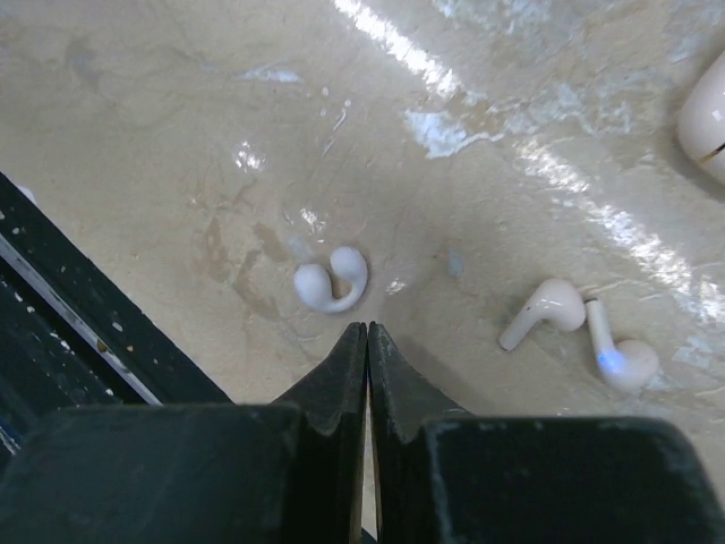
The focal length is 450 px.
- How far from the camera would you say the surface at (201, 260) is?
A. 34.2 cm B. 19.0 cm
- B
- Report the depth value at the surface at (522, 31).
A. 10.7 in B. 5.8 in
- B
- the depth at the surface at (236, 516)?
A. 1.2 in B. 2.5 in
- A
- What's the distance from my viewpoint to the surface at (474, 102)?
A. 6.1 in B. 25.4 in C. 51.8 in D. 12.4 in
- A
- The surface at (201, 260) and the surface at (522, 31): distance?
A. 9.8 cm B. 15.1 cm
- B
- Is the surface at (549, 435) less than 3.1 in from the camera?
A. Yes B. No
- A
